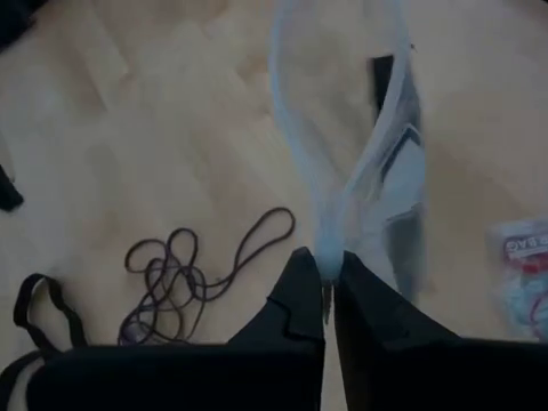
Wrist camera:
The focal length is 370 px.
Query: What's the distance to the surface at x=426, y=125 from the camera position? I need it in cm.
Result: Roughly 27.3 cm from the viewpoint.
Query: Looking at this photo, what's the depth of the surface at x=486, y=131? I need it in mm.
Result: Looks like 256 mm.
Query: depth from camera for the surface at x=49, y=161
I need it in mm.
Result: It's about 404 mm away.
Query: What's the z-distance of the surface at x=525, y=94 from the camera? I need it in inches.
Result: 10.0 in, roughly.
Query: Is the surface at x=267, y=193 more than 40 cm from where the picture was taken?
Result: no
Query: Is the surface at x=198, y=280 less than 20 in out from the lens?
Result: yes
